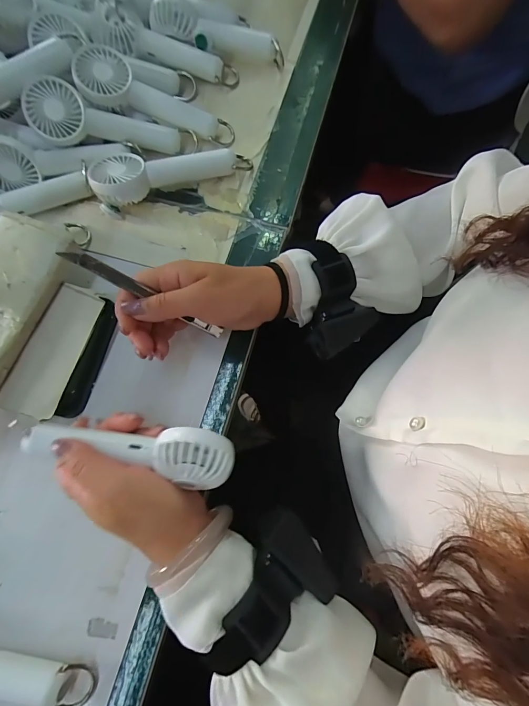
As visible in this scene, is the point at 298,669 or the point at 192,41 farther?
the point at 192,41

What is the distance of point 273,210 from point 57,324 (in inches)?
9.46

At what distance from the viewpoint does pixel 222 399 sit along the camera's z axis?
0.318m

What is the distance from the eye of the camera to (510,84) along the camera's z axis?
53.3 cm

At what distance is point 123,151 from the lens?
35.7cm

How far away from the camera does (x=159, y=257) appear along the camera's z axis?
1.165 feet

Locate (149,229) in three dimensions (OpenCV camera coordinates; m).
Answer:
(-0.121, -0.130, 0.358)

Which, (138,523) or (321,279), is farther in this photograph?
(321,279)

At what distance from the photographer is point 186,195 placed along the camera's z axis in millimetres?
373

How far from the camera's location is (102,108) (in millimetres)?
356

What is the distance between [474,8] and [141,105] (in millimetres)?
375

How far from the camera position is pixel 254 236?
0.360m

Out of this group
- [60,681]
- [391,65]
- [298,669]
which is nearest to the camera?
[298,669]

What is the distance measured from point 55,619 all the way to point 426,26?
0.701 metres

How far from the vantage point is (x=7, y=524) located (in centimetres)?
29.2

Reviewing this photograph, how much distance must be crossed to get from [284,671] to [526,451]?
187mm

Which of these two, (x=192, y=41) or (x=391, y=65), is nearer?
(x=192, y=41)

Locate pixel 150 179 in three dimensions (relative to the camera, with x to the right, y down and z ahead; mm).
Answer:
(-119, -181, 355)

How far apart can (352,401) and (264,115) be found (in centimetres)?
35.0

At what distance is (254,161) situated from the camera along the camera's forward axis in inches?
14.94

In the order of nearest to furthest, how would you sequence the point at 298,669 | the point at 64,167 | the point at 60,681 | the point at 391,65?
the point at 298,669
the point at 60,681
the point at 64,167
the point at 391,65

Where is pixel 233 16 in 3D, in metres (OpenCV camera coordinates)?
(-0.038, -0.411, 0.416)

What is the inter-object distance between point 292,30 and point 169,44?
0.541 ft
